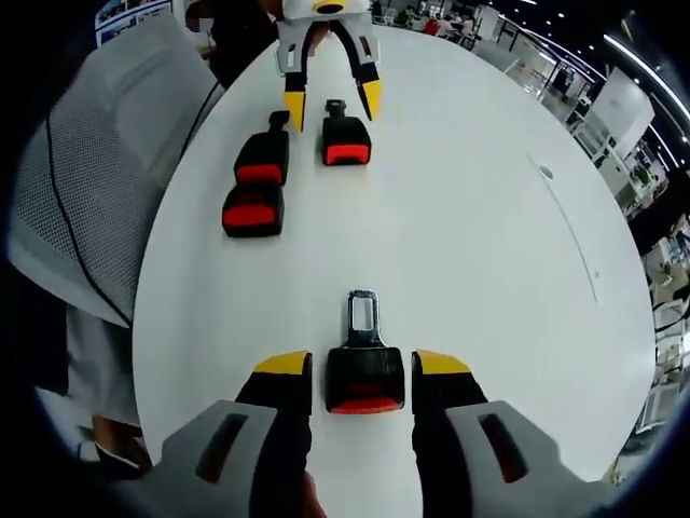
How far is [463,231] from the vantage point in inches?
8.70

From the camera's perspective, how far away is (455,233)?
0.716 feet

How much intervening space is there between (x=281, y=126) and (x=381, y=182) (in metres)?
0.160

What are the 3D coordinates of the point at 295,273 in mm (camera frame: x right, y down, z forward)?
(-45, 12, 182)

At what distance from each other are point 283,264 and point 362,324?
0.266 ft

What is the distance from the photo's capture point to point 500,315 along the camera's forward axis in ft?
0.604

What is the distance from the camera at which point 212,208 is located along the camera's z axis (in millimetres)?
201

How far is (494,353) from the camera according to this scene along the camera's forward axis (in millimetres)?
167

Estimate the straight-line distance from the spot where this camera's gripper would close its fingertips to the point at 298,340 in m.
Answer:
0.055

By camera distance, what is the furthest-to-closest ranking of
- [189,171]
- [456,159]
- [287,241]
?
[456,159], [189,171], [287,241]

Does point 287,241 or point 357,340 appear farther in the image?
point 287,241

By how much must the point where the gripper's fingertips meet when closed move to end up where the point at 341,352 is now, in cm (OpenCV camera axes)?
(-1.1, -0.3, 1.0)

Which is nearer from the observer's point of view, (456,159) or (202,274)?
(202,274)

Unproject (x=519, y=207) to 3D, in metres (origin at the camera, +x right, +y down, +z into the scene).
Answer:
(0.237, -0.073, 0.256)

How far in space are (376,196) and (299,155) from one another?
0.105m

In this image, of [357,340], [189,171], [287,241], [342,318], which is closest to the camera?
[357,340]

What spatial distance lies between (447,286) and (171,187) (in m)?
0.329

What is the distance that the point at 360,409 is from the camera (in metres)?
0.117

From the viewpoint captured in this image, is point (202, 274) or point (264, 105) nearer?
point (202, 274)

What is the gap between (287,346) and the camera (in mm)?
156

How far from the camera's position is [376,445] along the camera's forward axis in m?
0.129

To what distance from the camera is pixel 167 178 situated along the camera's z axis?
225 millimetres

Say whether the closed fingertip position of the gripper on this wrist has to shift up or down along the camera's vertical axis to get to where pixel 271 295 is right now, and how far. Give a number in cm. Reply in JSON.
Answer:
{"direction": "up", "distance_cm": 3.4}

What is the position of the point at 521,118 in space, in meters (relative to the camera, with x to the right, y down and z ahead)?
(0.499, -0.415, 0.438)

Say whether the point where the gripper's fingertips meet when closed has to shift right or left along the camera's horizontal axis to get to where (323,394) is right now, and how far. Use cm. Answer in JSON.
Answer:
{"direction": "left", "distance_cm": 2.4}

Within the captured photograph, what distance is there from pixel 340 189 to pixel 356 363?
165 millimetres

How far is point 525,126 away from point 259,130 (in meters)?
0.654
